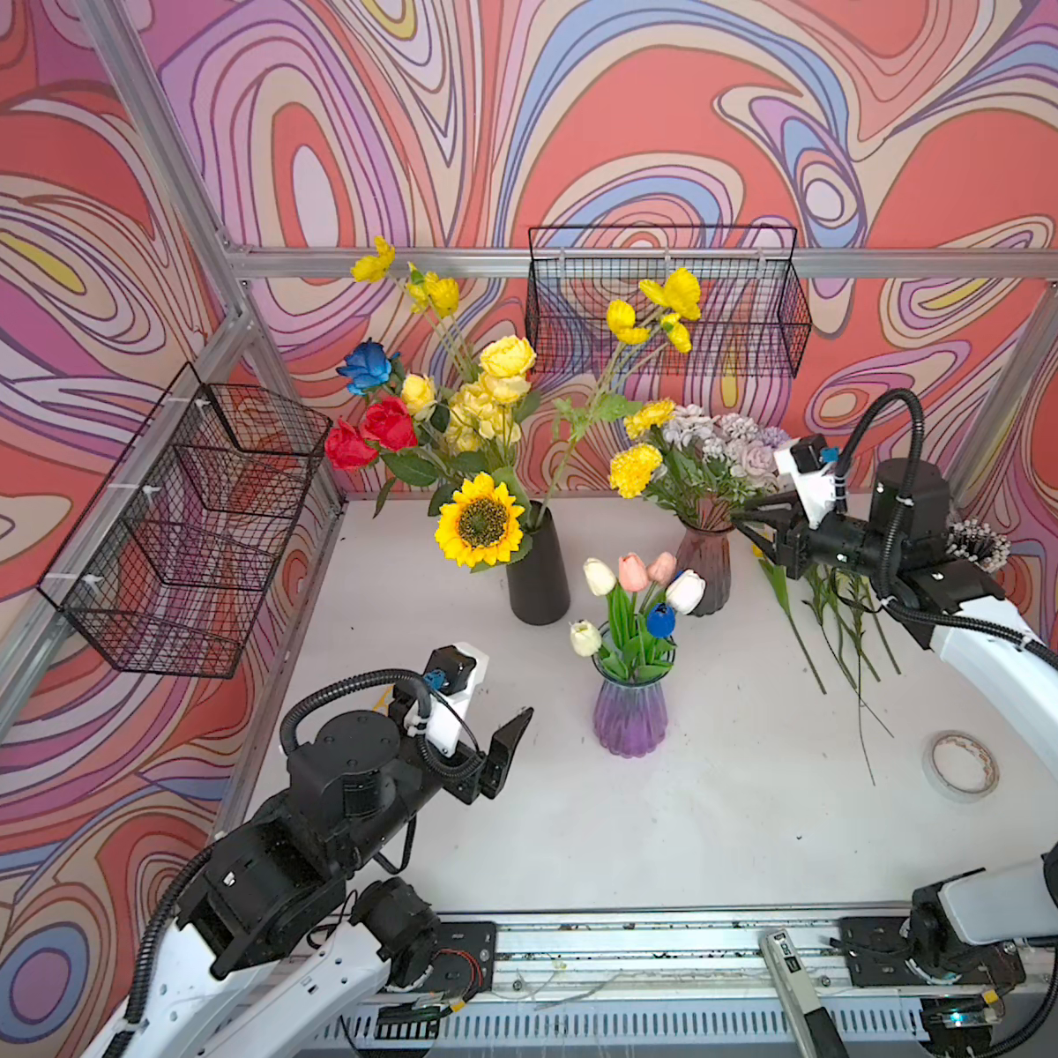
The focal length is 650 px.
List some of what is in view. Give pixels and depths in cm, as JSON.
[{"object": "sunflower", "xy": [478, 528], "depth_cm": 66.7}, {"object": "purple glass tulip vase", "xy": [629, 723], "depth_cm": 96.5}, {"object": "mixed rose bouquet", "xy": [408, 434], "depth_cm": 69.4}, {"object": "red grey glass vase", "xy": [703, 550], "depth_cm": 97.0}, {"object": "tulip bunch", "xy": [643, 600], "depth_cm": 77.4}, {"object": "blue tulip", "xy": [663, 618], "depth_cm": 67.2}]
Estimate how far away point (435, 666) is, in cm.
52.5
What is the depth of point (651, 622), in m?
0.68
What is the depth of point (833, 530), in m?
0.68
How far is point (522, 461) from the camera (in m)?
1.21
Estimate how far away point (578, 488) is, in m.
1.26
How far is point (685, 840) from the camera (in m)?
0.83
